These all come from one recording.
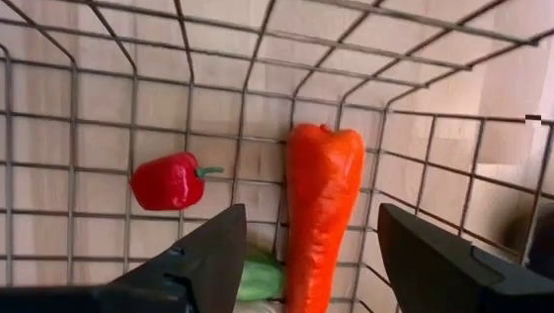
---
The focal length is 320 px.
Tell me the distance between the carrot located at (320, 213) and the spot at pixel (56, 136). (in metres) 0.148 meters
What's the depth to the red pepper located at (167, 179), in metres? 0.164 meters
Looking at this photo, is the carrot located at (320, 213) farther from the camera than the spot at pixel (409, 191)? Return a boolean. false
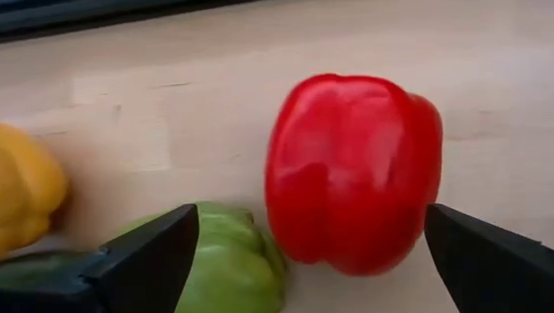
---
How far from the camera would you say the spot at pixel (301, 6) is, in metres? 0.205 meters
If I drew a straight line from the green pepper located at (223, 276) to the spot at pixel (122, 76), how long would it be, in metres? 0.156 meters
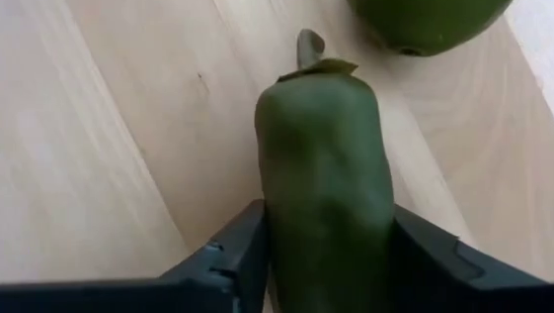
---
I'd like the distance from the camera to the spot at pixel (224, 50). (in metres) 0.123 meters
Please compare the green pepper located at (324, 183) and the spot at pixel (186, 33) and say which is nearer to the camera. the green pepper located at (324, 183)
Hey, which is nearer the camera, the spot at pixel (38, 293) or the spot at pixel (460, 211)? the spot at pixel (38, 293)
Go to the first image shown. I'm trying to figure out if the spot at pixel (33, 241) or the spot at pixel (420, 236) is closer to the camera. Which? the spot at pixel (420, 236)
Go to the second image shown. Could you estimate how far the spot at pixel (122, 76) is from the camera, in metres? 0.220 meters
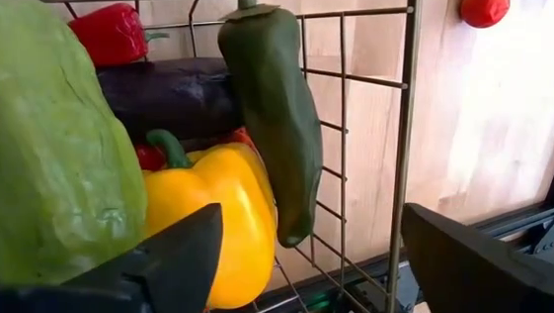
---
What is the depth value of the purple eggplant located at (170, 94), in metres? 0.164 meters
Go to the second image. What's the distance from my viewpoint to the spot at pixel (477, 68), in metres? 0.184 meters
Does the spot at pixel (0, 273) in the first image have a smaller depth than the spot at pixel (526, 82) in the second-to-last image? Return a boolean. false
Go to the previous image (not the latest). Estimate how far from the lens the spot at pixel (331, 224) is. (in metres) 0.083 meters
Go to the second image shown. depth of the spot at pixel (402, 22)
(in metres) 0.193 meters
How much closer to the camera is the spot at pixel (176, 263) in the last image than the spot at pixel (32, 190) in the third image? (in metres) 0.052 meters
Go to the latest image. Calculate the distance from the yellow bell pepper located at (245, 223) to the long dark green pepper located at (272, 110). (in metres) 0.052 meters
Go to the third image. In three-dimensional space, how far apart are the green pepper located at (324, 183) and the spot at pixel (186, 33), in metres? 0.081 meters
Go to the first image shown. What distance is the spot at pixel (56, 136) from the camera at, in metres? 0.176 meters
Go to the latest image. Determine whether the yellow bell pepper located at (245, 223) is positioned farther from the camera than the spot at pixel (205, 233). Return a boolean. true
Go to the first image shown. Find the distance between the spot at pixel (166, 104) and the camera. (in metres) 0.182 meters
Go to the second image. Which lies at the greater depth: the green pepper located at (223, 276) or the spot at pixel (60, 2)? the spot at pixel (60, 2)
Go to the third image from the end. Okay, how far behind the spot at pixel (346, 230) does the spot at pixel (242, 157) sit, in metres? 0.077 meters
